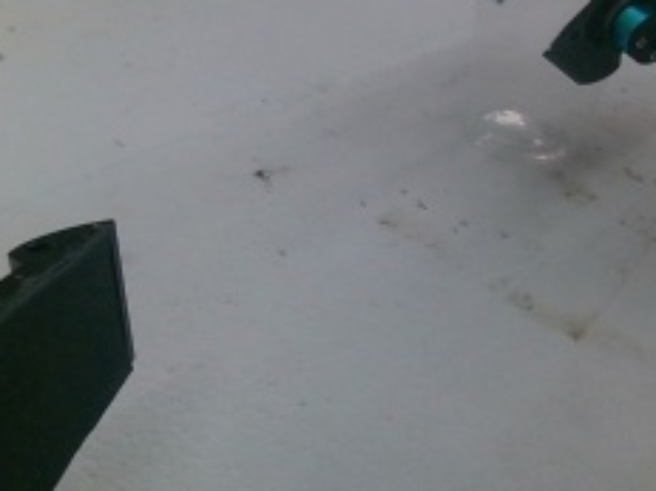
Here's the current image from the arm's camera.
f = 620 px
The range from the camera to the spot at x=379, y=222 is 0.207 m.
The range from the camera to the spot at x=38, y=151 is 0.231 m.
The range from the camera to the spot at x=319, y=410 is 0.150 m.
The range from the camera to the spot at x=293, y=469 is 0.138 m.
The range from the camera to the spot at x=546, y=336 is 0.171 m.
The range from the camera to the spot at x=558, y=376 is 0.160 m.
